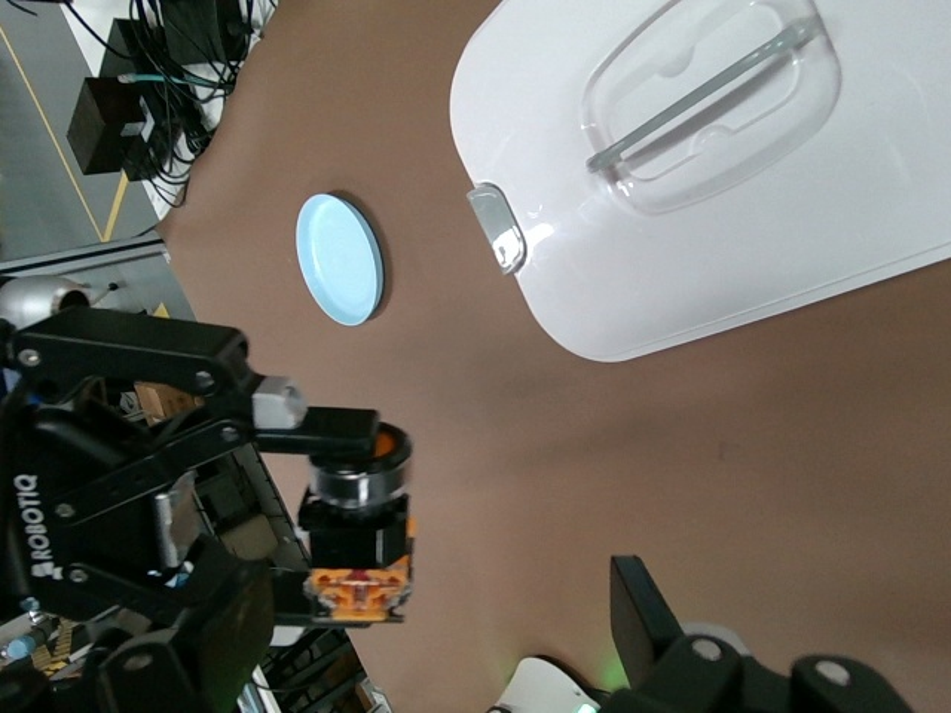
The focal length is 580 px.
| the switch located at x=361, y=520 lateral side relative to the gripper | left |
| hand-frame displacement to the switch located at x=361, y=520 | left by 5.4 cm / down by 5.0 cm / forward by 15.7 cm |
